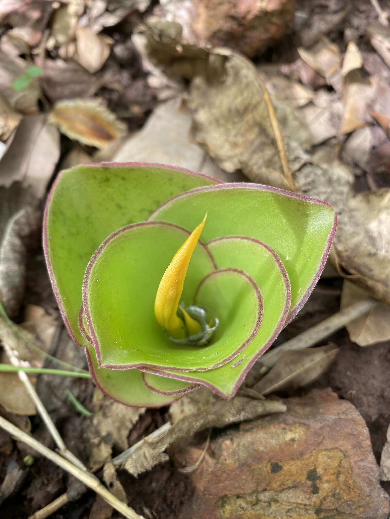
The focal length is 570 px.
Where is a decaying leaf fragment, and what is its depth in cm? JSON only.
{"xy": [196, 424], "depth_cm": 20.9}
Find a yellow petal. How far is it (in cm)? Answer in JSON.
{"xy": [175, 284], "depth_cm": 17.9}
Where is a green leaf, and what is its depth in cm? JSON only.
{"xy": [263, 224], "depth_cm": 18.9}
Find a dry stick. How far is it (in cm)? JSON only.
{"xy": [319, 330], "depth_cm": 23.3}
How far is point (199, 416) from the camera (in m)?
0.210
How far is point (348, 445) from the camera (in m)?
0.204
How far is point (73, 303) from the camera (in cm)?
19.2
